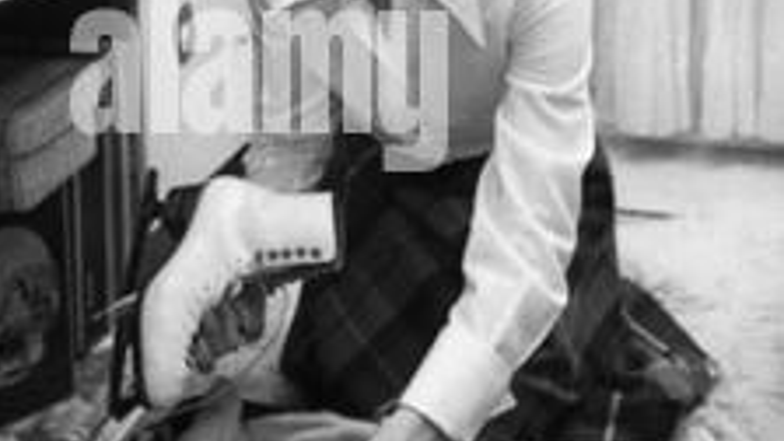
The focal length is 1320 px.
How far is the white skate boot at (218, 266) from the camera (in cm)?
121.6
